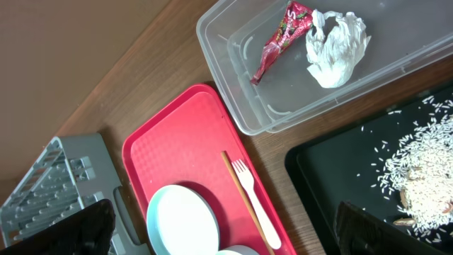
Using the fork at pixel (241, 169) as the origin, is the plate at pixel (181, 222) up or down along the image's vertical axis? Down.
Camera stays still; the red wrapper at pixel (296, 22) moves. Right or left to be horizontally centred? Left.
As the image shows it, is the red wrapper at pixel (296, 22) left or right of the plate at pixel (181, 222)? Right.
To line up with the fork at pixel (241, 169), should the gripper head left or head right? Right.
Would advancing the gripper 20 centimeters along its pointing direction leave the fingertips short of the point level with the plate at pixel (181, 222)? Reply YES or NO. YES.
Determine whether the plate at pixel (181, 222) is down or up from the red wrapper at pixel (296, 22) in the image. Down.
